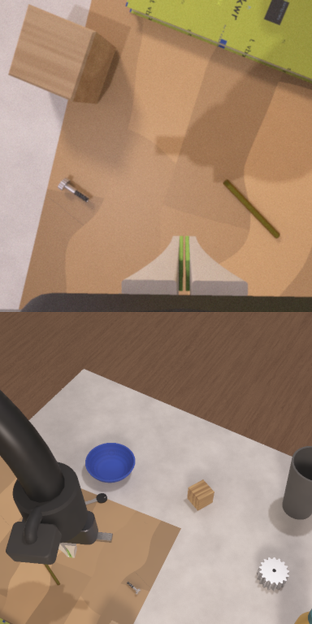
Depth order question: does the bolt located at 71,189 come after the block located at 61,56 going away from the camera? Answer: yes
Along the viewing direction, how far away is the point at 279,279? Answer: As far as I can tell, the point at 279,279 is 20.6 cm from the camera.
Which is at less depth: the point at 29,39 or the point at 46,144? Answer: Looking at the point at 29,39 and the point at 46,144, the camera sits closer to the point at 29,39.
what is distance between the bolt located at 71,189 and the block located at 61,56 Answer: Between the bolt located at 71,189 and the block located at 61,56, the distance is 9.5 cm.
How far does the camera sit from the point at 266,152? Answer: As far as I can tell, the point at 266,152 is 19.4 cm from the camera.
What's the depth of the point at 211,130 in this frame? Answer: The distance from the camera to the point at 211,130 is 19.7 cm.
